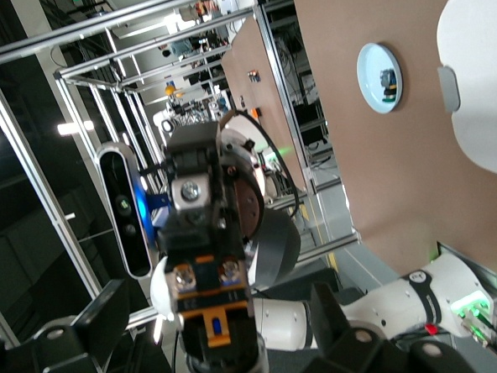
<question>fingertips to the switch at pixel (212, 292), full move in tool frame pls
(in mm)</question>
<answer>left 6 mm, down 8 mm, forward 14 mm</answer>
